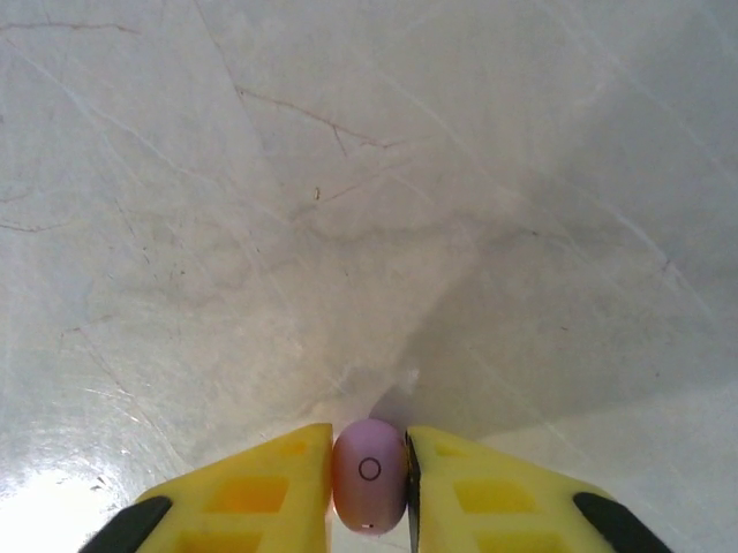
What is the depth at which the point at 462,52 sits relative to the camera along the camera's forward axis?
0.066 metres

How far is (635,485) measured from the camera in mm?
90

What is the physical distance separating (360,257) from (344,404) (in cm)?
3.4

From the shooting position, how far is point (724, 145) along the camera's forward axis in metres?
0.064

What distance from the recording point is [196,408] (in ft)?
0.345

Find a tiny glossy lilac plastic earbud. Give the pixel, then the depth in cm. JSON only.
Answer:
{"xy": [369, 477], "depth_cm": 8.4}

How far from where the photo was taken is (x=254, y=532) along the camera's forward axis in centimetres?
5.7

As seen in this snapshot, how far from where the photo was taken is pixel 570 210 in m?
0.072

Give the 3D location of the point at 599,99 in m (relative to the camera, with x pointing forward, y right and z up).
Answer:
(0.065, 0.034, 0.026)

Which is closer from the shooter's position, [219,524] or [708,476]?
[219,524]

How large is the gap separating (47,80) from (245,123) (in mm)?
38

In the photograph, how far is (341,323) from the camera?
0.088 meters

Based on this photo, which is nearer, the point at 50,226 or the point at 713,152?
the point at 713,152

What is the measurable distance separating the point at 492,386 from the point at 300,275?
43 millimetres

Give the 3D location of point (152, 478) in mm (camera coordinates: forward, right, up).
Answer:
(118, -55, -53)

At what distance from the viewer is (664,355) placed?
7.8 cm

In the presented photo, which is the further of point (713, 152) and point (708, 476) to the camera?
point (708, 476)
